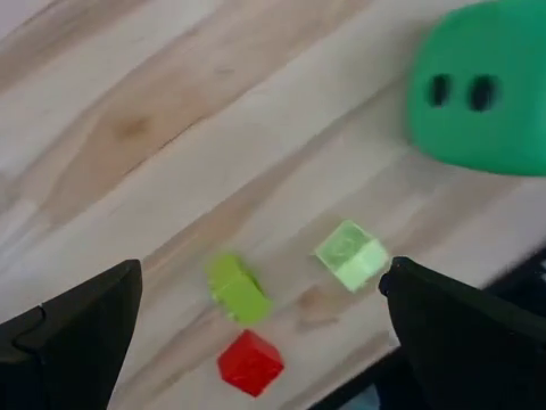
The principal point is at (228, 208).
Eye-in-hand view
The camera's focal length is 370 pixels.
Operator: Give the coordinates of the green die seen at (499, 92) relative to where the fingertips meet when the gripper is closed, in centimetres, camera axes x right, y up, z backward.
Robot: [11.0, 7.0, -5.1]
